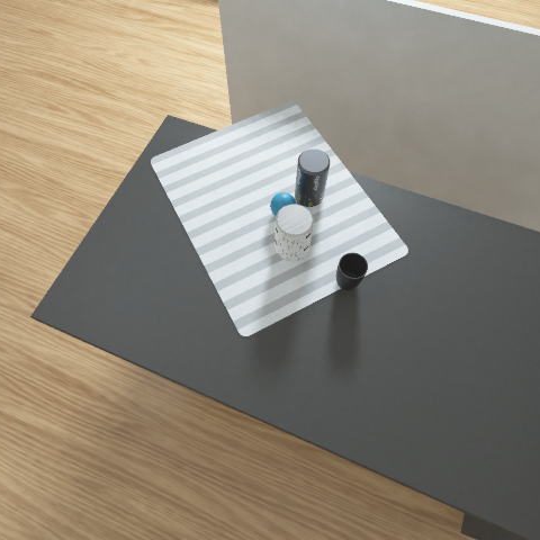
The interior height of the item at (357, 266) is 6.9 cm.
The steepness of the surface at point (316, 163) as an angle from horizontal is 0 degrees.
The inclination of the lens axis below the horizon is 65 degrees.
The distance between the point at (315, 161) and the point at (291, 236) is 17.2 cm.
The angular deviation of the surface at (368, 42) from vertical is 0 degrees.
